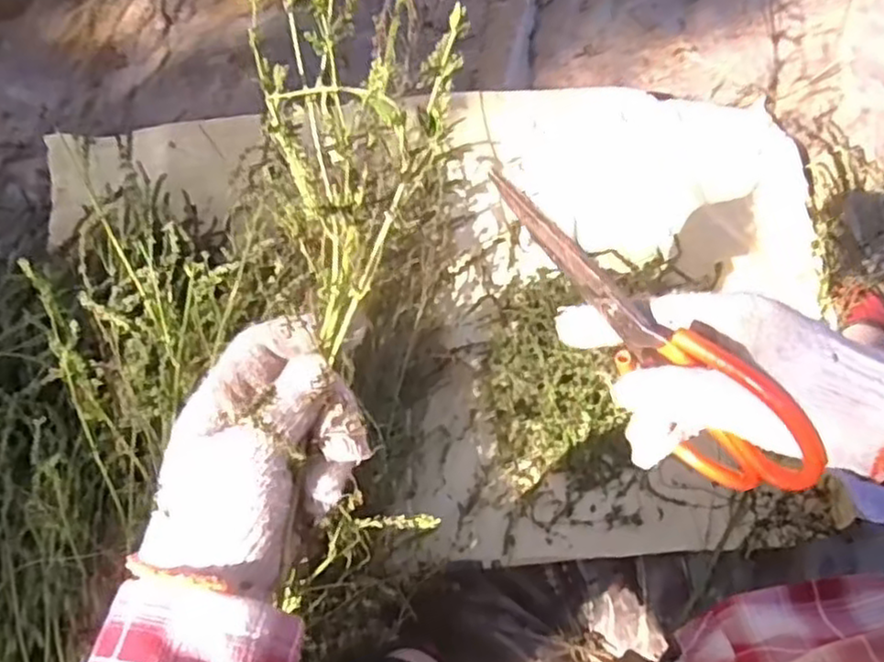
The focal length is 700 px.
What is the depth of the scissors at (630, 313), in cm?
32.5
